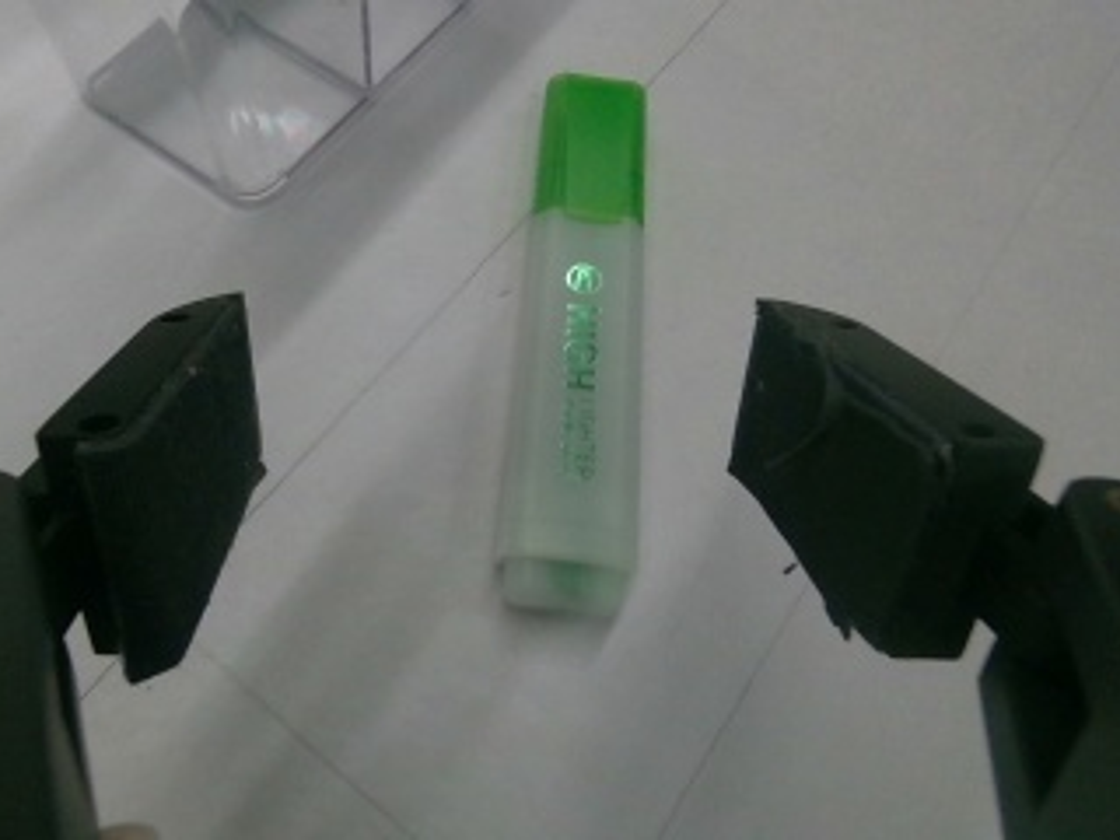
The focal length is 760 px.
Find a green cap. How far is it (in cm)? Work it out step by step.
Position in the image: (589, 169)
Edges: (540, 148), (642, 148)
Size in pixels = 642 - 540 = 102 px
Physical size ≈ 2.2 cm
Distance = focal length * physical size / size in pixels = 760 * 2.2 / 102 = 16.4 cm
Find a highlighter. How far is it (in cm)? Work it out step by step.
Position in the image: (568, 488)
Edges: (519, 338), (637, 350)
Size in pixels = sqrt((637 - 519)^2 + (350 - 338)^2) = 119 px
Physical size ≈ 2.3 cm
Distance = focal length * physical size / size in pixels = 760 * 2.3 / 119 = 14.7 cm
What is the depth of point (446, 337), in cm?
16.4
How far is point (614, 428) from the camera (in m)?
0.14
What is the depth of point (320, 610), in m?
0.14
